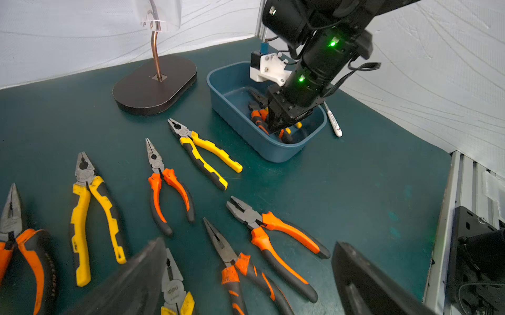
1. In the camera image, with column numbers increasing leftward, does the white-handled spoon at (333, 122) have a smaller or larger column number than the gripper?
Smaller.
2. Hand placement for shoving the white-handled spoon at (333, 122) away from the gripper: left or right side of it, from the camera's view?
Left.
